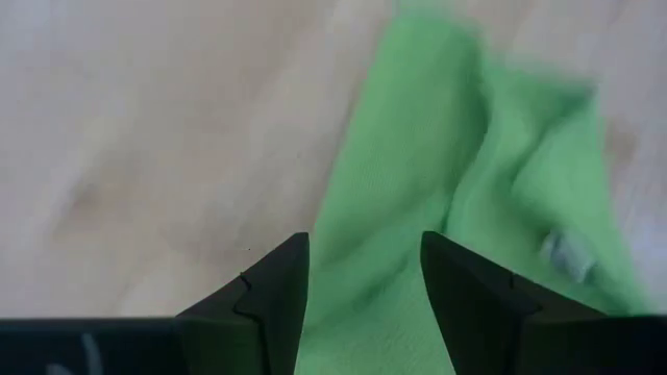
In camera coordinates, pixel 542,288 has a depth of 7 centimetres.
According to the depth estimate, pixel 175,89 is 16 centimetres from the camera.
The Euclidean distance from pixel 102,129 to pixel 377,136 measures 13 centimetres.
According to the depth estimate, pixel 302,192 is 16 centimetres from the camera.
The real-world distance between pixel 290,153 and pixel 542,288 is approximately 12 centimetres.
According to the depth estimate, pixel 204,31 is 17 centimetres from the camera.
